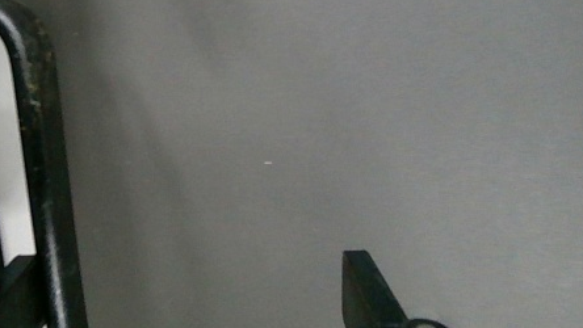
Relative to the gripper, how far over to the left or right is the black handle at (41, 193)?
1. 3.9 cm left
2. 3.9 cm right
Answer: 1
